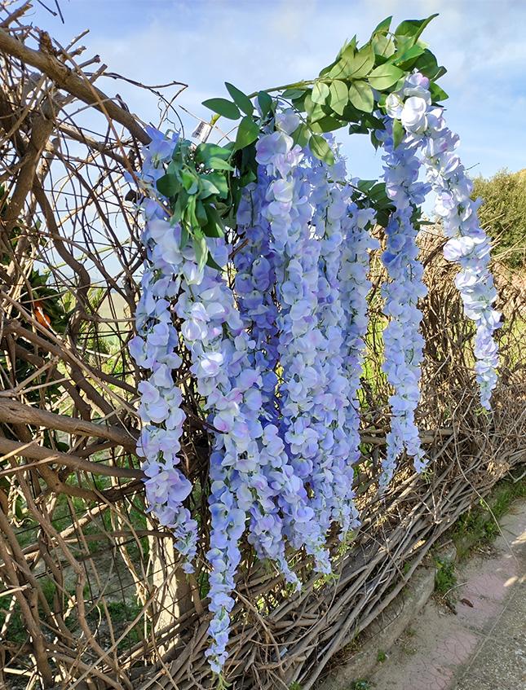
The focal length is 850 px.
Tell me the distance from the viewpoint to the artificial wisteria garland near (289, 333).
1.53 meters.
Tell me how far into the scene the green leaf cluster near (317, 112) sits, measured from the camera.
1.52 meters.
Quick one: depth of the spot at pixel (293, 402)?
1.58 meters.
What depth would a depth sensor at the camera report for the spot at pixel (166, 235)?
1.37 meters.
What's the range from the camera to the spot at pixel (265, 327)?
1.60 meters.
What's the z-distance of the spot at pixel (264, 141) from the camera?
1.44 meters.
